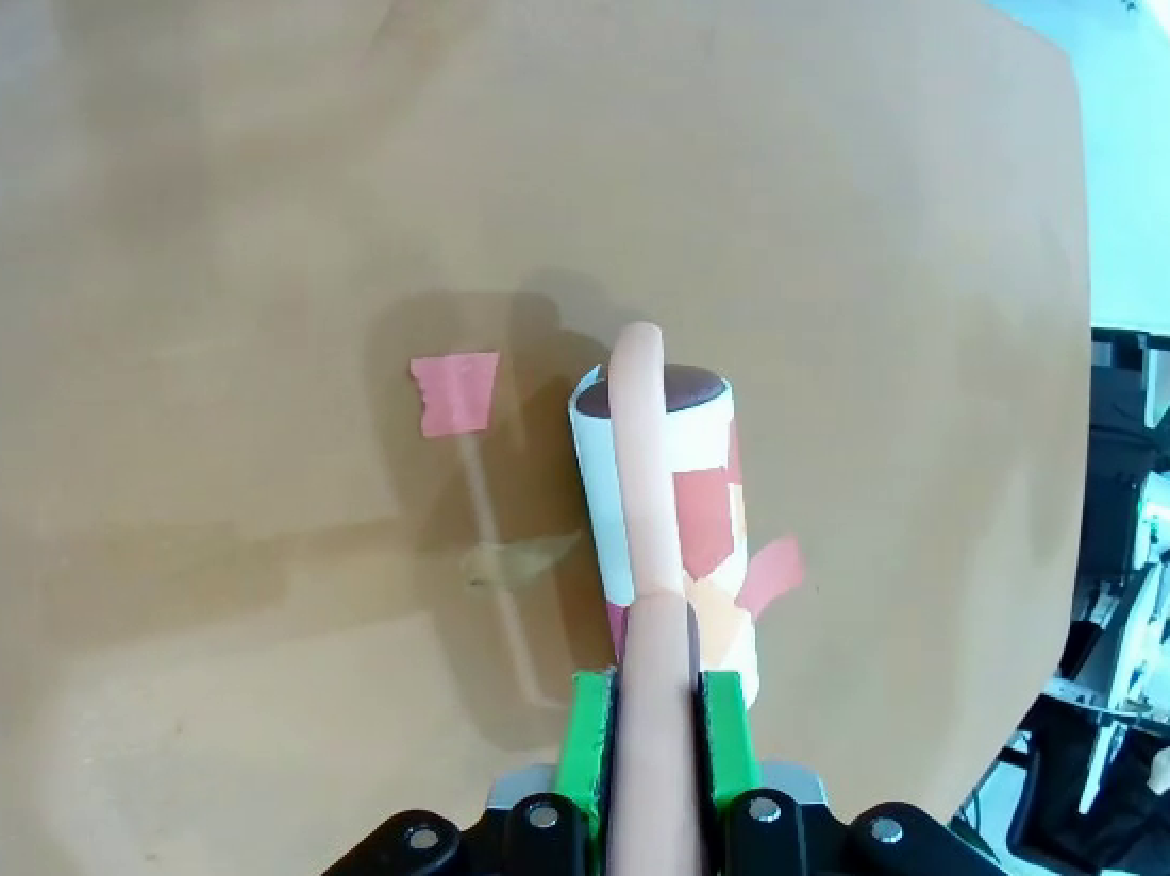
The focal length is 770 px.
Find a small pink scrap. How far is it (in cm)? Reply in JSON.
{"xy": [454, 388], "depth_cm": 18.5}
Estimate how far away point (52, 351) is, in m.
0.117
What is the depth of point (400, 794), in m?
0.194
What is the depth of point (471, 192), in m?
0.177
